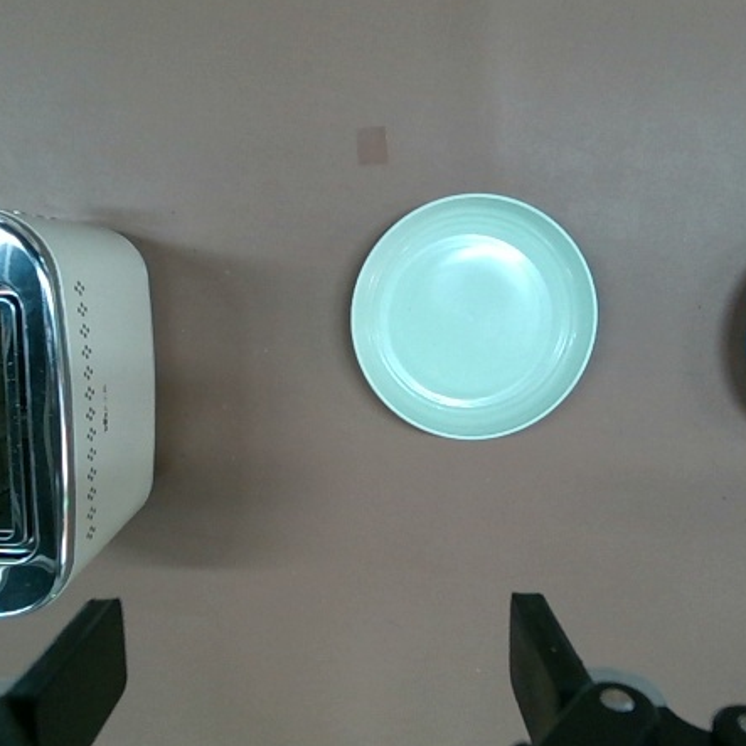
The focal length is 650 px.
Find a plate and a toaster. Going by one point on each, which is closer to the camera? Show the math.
Plate: at (475, 297), depth ~ 54.2 cm
Toaster: at (22, 310), depth ~ 36.9 cm
Depths: 36.9 < 54.2
Closer: toaster
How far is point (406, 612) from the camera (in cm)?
58.6
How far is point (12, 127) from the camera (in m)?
0.528
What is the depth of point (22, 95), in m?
0.525
